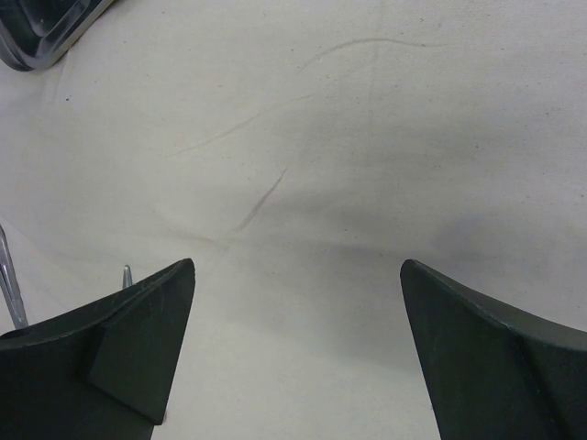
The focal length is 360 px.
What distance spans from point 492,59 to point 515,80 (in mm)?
12

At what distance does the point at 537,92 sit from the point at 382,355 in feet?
0.47

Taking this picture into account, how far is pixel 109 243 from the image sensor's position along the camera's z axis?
0.835ft

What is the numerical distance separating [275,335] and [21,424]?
0.541 feet

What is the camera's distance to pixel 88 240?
0.26 meters

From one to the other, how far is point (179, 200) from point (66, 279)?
14.6 cm

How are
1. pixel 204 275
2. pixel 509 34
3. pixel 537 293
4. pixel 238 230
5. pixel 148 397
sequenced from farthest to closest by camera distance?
pixel 204 275
pixel 238 230
pixel 537 293
pixel 509 34
pixel 148 397

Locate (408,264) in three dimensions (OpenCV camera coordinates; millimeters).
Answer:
(43, 15, 143)

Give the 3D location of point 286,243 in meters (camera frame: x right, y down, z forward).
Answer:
(-0.008, 0.010, 0.198)

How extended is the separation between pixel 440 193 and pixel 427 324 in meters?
0.07

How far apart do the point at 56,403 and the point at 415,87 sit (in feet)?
0.51

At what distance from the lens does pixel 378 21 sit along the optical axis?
0.491ft

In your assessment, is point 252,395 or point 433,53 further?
point 252,395

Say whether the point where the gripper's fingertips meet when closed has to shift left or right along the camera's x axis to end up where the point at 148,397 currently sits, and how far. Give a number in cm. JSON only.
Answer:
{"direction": "left", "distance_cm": 4.3}

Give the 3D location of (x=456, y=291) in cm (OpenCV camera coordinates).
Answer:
(4.5, 1.9, 10.5)

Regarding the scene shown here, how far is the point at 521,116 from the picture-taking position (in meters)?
0.14

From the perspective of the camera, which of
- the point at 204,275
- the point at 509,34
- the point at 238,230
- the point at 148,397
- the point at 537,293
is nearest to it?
the point at 148,397

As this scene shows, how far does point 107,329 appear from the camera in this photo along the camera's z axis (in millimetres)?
82

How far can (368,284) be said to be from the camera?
186 mm

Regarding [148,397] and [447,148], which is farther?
[447,148]

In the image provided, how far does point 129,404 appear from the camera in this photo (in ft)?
0.31

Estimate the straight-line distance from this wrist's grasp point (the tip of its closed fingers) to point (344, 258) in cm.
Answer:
4.5

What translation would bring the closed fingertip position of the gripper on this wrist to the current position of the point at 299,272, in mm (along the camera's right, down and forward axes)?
(1, 8, 51)

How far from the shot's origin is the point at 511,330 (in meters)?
0.08

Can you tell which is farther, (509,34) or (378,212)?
(378,212)

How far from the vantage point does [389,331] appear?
0.19m

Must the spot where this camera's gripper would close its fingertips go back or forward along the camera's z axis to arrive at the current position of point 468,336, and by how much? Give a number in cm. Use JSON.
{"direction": "back", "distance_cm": 5.8}
